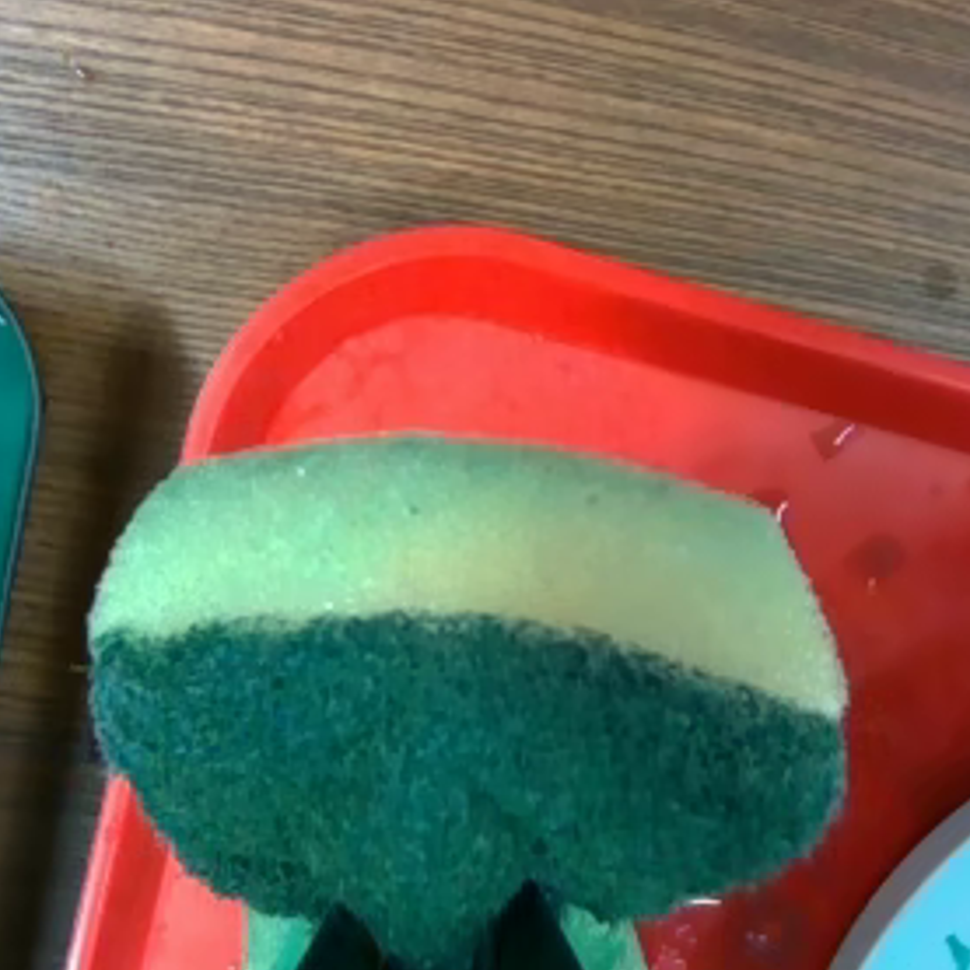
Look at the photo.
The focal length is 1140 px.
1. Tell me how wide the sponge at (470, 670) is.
About 1.5 inches across.
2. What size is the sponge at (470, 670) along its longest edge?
Maybe 2.2 inches.
